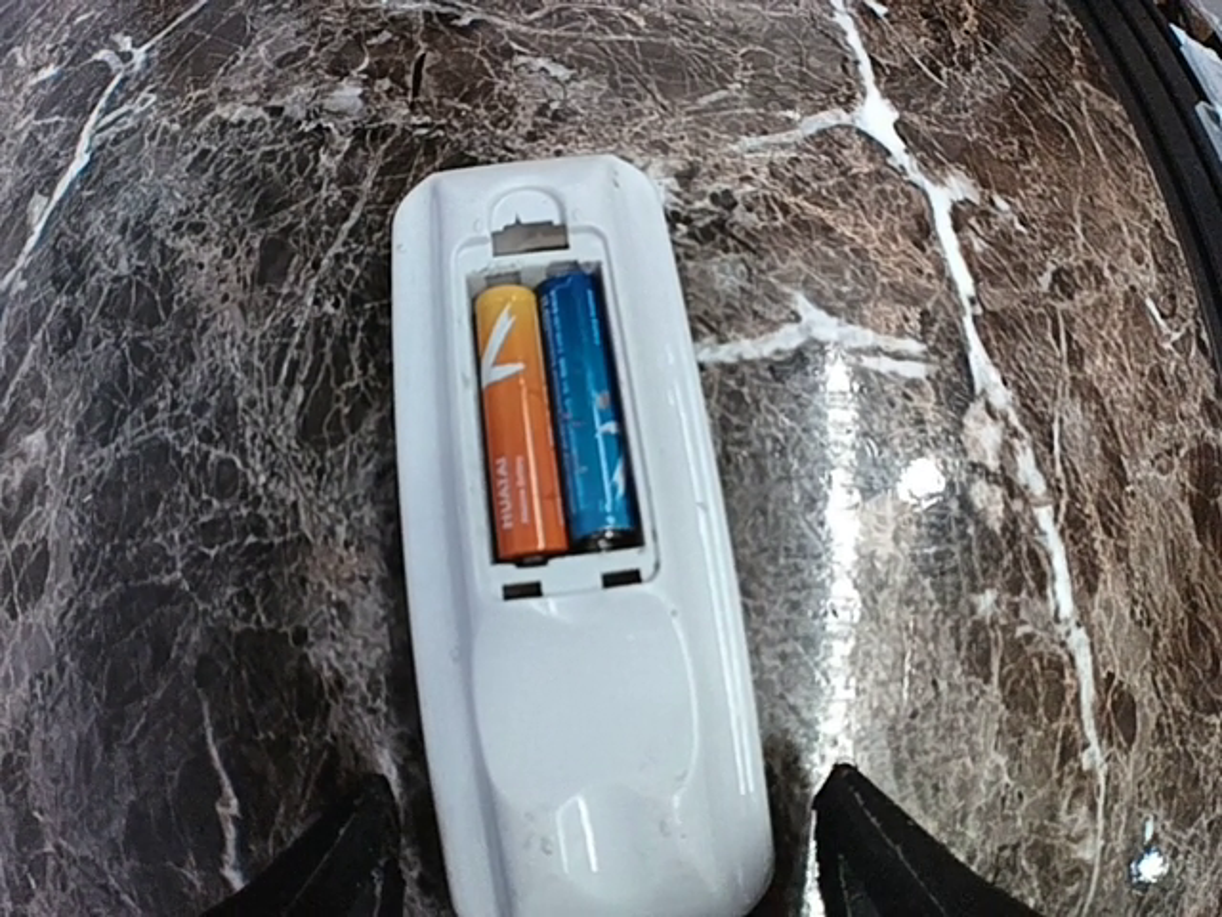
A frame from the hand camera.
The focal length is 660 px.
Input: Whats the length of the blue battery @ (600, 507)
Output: 1.7 inches
